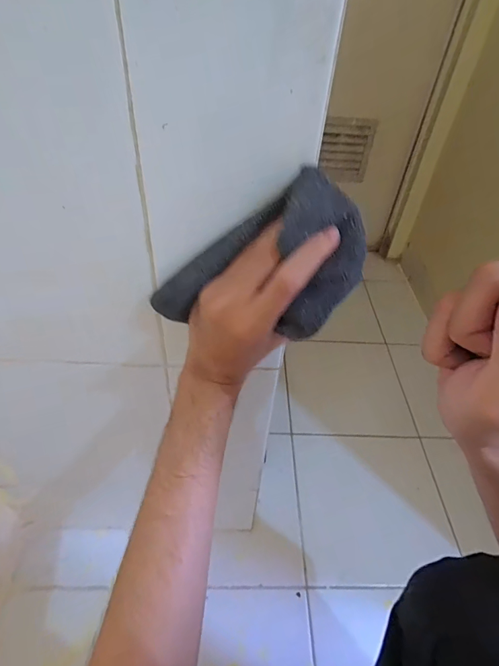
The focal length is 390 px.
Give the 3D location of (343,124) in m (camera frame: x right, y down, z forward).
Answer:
(0.276, -0.611, 1.143)

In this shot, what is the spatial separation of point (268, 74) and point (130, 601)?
0.33 m

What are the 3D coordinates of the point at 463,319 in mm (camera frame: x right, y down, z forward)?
(100, -6, 182)

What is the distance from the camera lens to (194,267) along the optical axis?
288 mm

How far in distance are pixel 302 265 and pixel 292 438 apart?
0.68 meters

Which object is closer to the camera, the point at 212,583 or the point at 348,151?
the point at 212,583

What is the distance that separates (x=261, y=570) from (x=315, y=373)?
48.8 centimetres

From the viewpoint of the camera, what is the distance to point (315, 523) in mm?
735

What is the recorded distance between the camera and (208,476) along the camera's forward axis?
0.29 m

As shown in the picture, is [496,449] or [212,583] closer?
[496,449]

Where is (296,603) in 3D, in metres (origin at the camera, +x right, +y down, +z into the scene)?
(0.080, 0.453, 0.656)

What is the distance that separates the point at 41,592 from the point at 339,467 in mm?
572

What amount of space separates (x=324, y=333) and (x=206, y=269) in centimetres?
77.8

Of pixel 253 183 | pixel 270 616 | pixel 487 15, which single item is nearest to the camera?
pixel 253 183

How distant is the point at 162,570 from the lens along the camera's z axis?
0.860 ft

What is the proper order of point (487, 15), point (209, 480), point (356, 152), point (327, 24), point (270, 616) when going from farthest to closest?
1. point (356, 152)
2. point (487, 15)
3. point (270, 616)
4. point (209, 480)
5. point (327, 24)

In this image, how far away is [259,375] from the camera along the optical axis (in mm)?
836

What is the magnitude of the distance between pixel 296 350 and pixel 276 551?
0.50m

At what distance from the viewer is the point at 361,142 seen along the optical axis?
1.16m

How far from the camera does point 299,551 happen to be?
707 mm

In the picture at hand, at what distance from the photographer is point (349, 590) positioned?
2.137 ft

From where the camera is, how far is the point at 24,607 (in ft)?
2.07

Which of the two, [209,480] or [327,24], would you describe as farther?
[209,480]
